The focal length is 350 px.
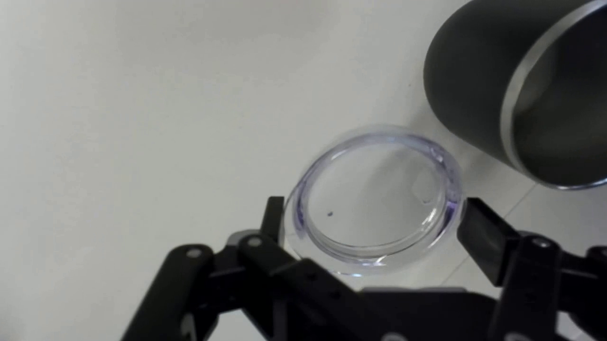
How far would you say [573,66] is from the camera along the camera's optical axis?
0.219m

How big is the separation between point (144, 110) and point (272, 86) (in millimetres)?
90

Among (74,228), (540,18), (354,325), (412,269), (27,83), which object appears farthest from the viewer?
(412,269)

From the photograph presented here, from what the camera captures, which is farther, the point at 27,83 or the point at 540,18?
the point at 27,83

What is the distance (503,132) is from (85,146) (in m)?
0.264

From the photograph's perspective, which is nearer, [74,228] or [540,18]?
[540,18]

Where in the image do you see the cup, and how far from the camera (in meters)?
[469,76], 0.179 meters

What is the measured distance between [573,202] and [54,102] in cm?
40.7

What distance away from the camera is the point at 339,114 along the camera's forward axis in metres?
0.249

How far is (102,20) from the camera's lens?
8.45 inches

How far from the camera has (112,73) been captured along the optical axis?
22.8 centimetres

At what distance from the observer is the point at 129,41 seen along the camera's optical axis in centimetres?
22.1

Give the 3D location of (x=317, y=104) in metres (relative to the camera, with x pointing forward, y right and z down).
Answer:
(0.245, 0.008, -0.048)

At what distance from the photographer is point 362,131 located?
25.0cm

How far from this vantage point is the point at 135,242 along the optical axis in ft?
0.940

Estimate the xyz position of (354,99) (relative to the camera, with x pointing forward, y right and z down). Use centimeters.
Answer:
(24.5, 3.4, -5.2)

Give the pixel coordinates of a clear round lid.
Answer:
(374, 212)

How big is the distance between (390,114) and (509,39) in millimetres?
105

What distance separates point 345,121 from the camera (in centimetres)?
25.2
